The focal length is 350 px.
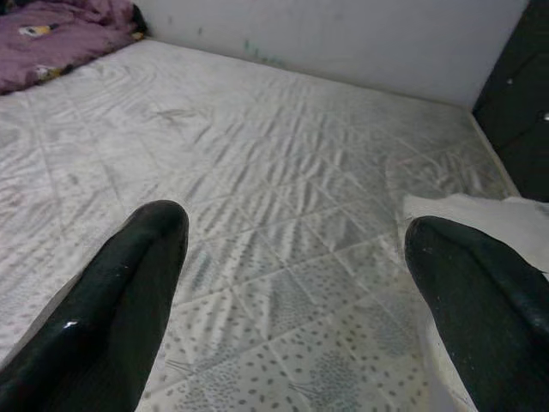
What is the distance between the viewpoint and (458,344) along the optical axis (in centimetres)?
7.7

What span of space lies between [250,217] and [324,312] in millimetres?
225

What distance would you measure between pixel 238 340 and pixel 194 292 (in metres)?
0.10

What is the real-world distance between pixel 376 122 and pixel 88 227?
2.724 feet

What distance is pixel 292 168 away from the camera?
794mm

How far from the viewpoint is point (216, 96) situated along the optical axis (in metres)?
1.03

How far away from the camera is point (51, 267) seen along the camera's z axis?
50.1 centimetres

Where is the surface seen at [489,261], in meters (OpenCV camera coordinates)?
(0.043, 0.012, 0.070)

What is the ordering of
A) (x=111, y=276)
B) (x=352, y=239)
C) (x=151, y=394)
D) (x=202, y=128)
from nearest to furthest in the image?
(x=111, y=276) < (x=151, y=394) < (x=352, y=239) < (x=202, y=128)

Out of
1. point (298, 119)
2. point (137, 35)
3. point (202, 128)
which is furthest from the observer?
point (137, 35)

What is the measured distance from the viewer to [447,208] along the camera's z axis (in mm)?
579

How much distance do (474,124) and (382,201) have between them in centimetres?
62.1

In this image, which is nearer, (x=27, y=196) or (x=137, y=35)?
(x=27, y=196)

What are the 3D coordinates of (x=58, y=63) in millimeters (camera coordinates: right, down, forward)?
(-630, -402, 998)

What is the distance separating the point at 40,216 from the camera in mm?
574

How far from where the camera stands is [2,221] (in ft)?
1.82

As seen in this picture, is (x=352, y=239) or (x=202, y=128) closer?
(x=352, y=239)

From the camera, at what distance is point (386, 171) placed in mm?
850

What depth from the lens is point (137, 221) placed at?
0.08 metres

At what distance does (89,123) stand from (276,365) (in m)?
0.70

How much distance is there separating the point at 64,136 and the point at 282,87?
66.4 cm

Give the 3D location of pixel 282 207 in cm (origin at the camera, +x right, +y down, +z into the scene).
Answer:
(1.0, 0.7, 68.5)

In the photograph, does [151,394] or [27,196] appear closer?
[151,394]
